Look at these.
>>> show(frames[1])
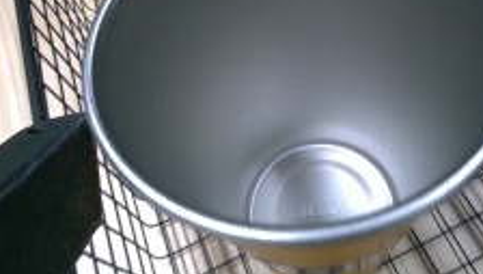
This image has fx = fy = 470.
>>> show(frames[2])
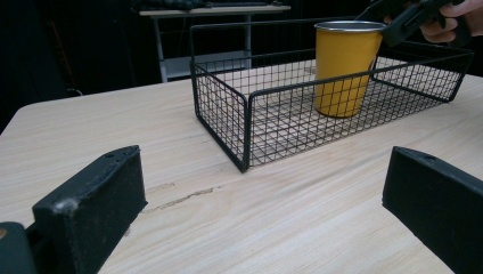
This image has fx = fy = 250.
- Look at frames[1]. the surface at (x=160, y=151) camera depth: 0.11 metres
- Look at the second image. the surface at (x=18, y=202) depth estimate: 0.21 metres
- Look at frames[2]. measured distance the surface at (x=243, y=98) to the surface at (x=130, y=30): 1.65 metres
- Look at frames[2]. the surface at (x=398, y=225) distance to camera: 0.18 metres
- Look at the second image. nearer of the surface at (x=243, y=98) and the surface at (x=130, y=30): The surface at (x=243, y=98)
